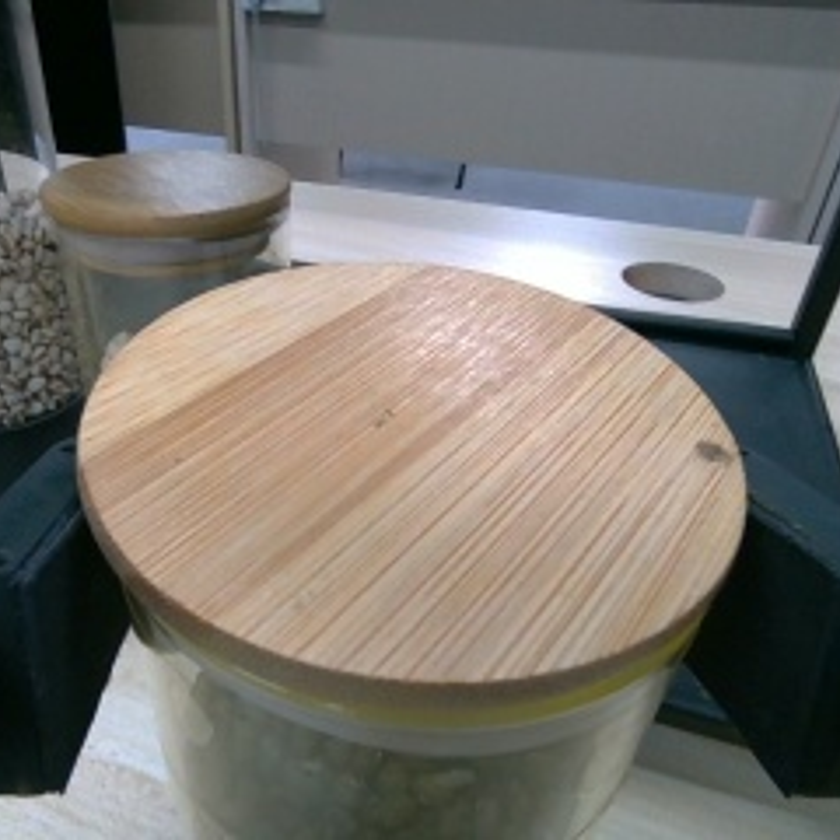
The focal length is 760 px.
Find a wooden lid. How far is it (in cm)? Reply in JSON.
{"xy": [411, 470], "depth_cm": 7.8}
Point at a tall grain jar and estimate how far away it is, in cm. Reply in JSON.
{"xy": [173, 218], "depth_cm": 21.3}
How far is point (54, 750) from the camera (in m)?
0.075
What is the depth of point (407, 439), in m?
0.082
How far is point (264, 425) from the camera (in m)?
0.084
